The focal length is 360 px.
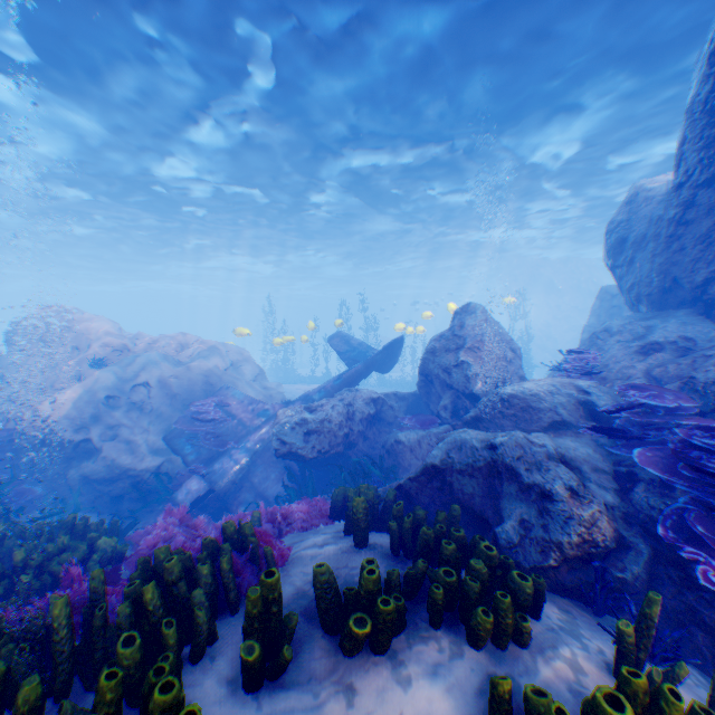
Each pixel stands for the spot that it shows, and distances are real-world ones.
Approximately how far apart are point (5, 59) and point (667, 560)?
19.5 meters

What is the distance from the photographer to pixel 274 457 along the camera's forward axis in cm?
1045

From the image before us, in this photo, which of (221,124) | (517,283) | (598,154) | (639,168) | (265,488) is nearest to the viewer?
(265,488)

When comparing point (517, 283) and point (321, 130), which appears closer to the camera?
point (321, 130)

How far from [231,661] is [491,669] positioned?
201 cm

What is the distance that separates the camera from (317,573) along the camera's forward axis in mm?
3158

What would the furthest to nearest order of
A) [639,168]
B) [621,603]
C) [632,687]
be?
[639,168] → [621,603] → [632,687]

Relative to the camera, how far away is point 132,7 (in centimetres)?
922

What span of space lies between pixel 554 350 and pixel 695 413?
34.2 metres

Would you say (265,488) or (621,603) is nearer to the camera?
(621,603)

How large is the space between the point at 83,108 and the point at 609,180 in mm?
24762

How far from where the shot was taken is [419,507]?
200 inches

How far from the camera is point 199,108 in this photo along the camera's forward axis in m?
13.3

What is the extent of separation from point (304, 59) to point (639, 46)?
994 cm

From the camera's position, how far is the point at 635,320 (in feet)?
30.3

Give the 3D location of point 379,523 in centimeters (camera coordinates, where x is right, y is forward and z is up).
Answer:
(32, 533, -247)

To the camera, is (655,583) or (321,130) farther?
(321,130)

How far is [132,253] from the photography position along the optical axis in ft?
117

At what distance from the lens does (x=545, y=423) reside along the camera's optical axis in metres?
6.55

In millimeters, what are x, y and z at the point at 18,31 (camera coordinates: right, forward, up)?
(-9433, 9945, 9060)

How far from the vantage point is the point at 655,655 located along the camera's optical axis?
9.94 ft

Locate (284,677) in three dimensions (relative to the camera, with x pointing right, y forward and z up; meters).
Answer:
(-0.55, 2.70, -2.41)

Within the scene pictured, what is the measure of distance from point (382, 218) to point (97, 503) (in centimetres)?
2282
